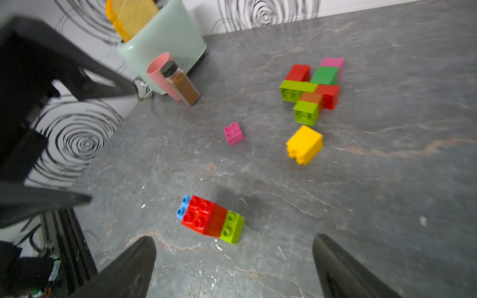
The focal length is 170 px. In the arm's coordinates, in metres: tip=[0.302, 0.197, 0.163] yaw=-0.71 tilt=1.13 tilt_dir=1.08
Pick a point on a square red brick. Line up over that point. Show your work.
Square red brick: at (198, 213)
Going straight down, the gripper lands at: (285, 261)
Gap right in the picture ~ -0.070 m
Gap up in the picture ~ 0.036 m
Picture right, in the arm's axes = (cos(yaw), sin(yaw)) = (cos(-0.71), sin(-0.71)) = (0.758, -0.652)
Picture up, in the arm's axes = (-sin(yaw), cos(yaw)) = (0.652, 0.758)
Move = gap right * picture right + gap up * picture up = -0.070 * (0.758, -0.652) + 0.036 * (0.652, 0.758) = (-0.030, 0.073) m
New position = tip + move = (0.302, 0.197) + (-0.030, 0.073) = (0.272, 0.270) m
Distance to move = sqrt((-0.030)**2 + 0.073**2) = 0.079 m
Lined up already (within 0.02 m)? 0.079 >= 0.02, so no
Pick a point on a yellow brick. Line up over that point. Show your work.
Yellow brick: at (303, 145)
Going straight down, the gripper lands at: (285, 261)
Gap right in the picture ~ 0.054 m
Gap up in the picture ~ 0.128 m
Picture right, in the arm's axes = (cos(yaw), sin(yaw)) = (cos(-0.71), sin(-0.71)) = (0.758, -0.652)
Picture up, in the arm's axes = (-sin(yaw), cos(yaw)) = (0.652, 0.758)
Move = gap right * picture right + gap up * picture up = 0.054 * (0.758, -0.652) + 0.128 * (0.652, 0.758) = (0.124, 0.062) m
New position = tip + move = (0.302, 0.197) + (0.124, 0.062) = (0.426, 0.259) m
Distance to move = sqrt(0.124**2 + 0.062**2) = 0.139 m
Lined up already (within 0.02 m)? 0.139 >= 0.02, so no
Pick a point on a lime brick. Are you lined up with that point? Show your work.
Lime brick: at (232, 227)
Going straight down, the gripper lands at: (285, 261)
Gap right in the picture ~ -0.046 m
Gap up in the picture ~ 0.029 m
Picture right, in the arm's axes = (cos(yaw), sin(yaw)) = (cos(-0.71), sin(-0.71)) = (0.758, -0.652)
Picture up, in the arm's axes = (-sin(yaw), cos(yaw)) = (0.652, 0.758)
Move = gap right * picture right + gap up * picture up = -0.046 * (0.758, -0.652) + 0.029 * (0.652, 0.758) = (-0.016, 0.052) m
New position = tip + move = (0.302, 0.197) + (-0.016, 0.052) = (0.286, 0.249) m
Distance to move = sqrt((-0.016)**2 + 0.052**2) = 0.054 m
Lined up (within 0.02 m)? 0.054 >= 0.02, so no
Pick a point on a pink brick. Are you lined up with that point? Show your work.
Pink brick: at (233, 132)
Going straight down, the gripper lands at: (285, 261)
Gap right in the picture ~ -0.060 m
Gap up in the picture ~ 0.194 m
Picture right, in the arm's axes = (cos(yaw), sin(yaw)) = (cos(-0.71), sin(-0.71)) = (0.758, -0.652)
Picture up, in the arm's axes = (-sin(yaw), cos(yaw)) = (0.652, 0.758)
Move = gap right * picture right + gap up * picture up = -0.060 * (0.758, -0.652) + 0.194 * (0.652, 0.758) = (0.081, 0.186) m
New position = tip + move = (0.302, 0.197) + (0.081, 0.186) = (0.383, 0.383) m
Distance to move = sqrt(0.081**2 + 0.186**2) = 0.203 m
Lined up (within 0.02 m)? 0.203 >= 0.02, so no
